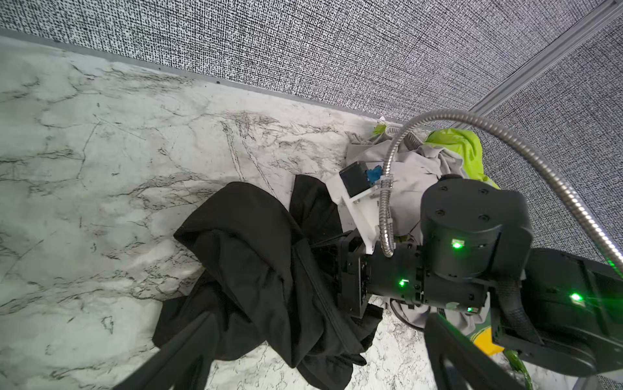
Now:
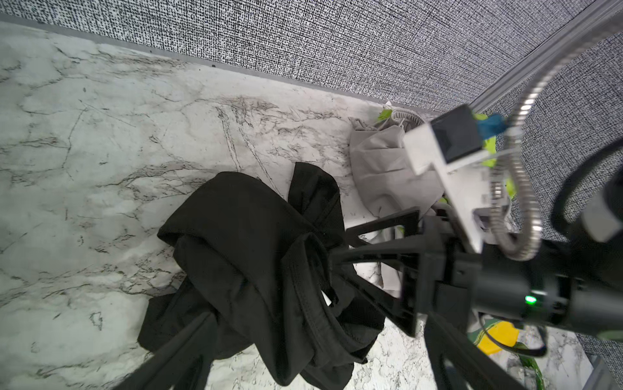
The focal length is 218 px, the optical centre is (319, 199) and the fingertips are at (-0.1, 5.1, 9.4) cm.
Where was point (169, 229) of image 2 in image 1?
[188, 229]
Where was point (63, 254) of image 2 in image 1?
[77, 260]
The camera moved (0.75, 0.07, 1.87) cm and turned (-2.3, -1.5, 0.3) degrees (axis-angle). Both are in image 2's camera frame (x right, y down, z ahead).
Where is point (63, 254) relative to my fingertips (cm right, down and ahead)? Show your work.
Same point in image 1: (77, 260)
Lens distortion: small
Without the rotation = (77, 260) rotated by (2.3, 1.5, -0.3) degrees = (92, 250)
Disparity in x = 92 - 63 = 29 px
Pixels from centre = 92 - 319 = -227 px
Depth = (focal length × move right - pixels from centre × move ahead) / disparity = (218 × 0.75 - (-227) × 1.87) / 29 = (163.5 - (-424.49)) / 29 = 587.99 / 29 = 20.3 cm
Right of the camera ≈ -24.0 cm
Down from the camera ≈ 4.7 cm
From the fingertips = (right, down, depth) - fingertips = (-24.0, 4.7, 20.3) - (-0.1, 5.1, 9.4) = (-23.9, -0.4, 10.9) cm
If I closed now, would that point be between the fingertips? no
